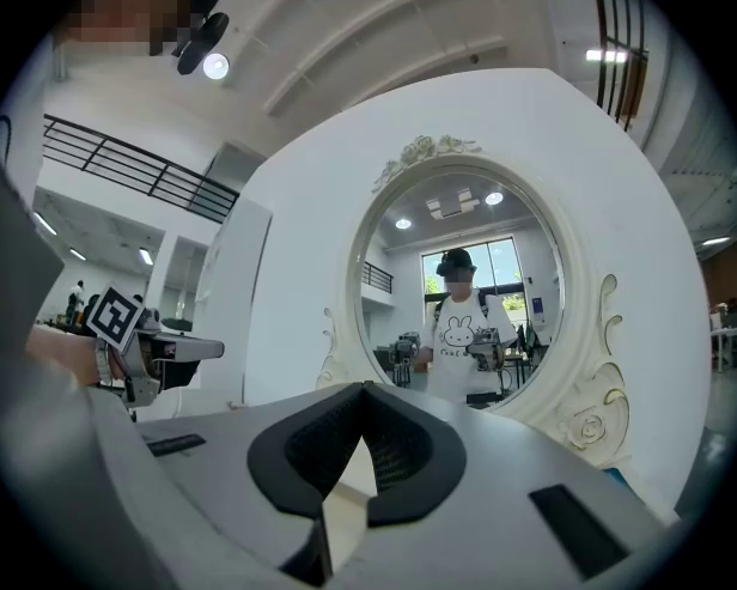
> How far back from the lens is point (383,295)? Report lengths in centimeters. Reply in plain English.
I'd say 42.2cm.
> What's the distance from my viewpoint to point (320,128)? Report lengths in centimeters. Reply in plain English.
The camera is 106.5cm from point (320,128).
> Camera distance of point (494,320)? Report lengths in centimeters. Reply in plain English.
That's 28.1cm.
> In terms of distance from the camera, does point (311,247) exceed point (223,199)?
No.
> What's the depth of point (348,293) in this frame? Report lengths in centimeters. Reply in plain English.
The camera is 45.8cm from point (348,293).
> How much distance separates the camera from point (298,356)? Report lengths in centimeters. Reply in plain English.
56.6cm, roughly.
